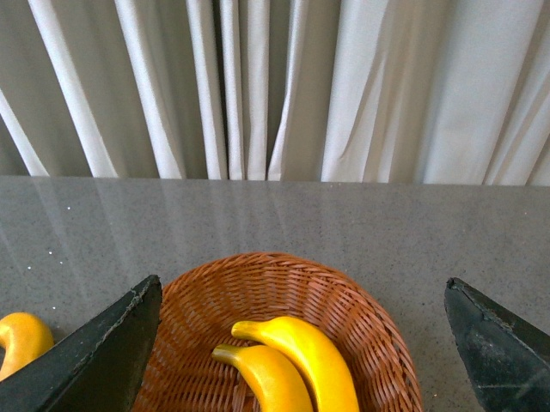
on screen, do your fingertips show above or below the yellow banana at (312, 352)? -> In the picture, the fingertips are above the yellow banana at (312, 352).
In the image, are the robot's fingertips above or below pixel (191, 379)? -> In the image, the robot's fingertips are above pixel (191, 379).
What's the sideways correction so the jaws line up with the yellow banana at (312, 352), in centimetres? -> 2.2 cm right or so.
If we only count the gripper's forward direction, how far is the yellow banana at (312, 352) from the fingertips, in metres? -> 0.107 m from the fingertips.
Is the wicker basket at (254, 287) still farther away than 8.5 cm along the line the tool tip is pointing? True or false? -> true
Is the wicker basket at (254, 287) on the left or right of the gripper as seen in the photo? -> My answer: left.
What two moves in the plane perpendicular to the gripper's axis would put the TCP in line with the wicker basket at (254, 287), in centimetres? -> Move 3.0 cm left and 18.4 cm down.
